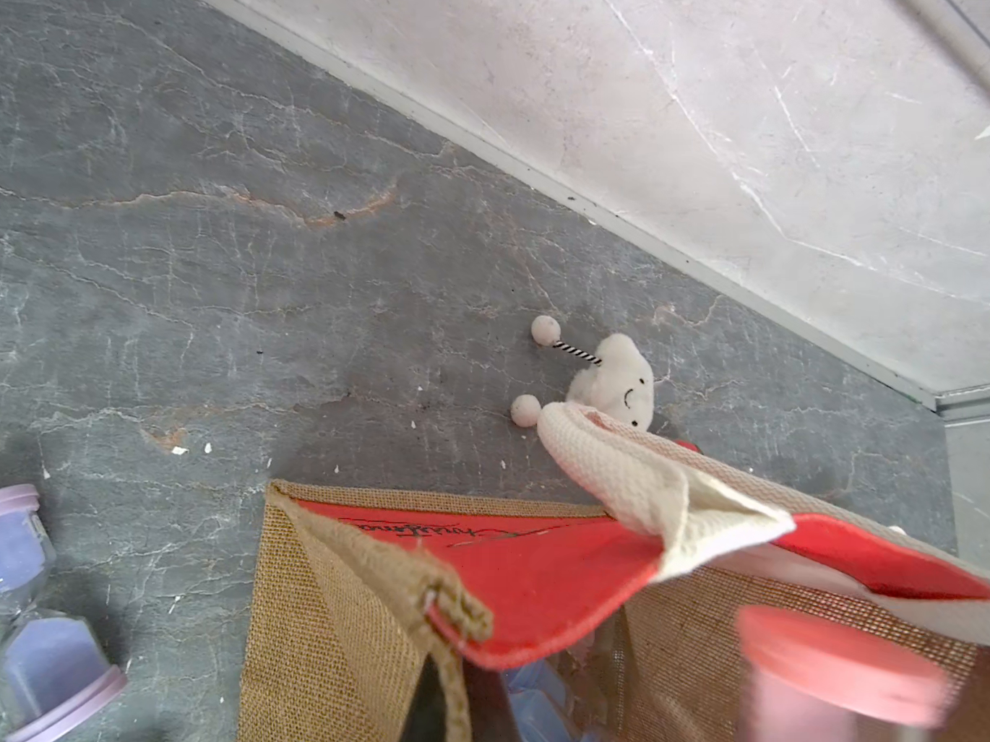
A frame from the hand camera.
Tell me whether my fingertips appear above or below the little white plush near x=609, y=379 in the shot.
below
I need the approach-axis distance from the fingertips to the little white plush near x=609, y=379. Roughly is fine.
10 in
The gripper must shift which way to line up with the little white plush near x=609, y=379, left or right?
right
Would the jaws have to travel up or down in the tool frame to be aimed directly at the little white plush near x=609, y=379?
down
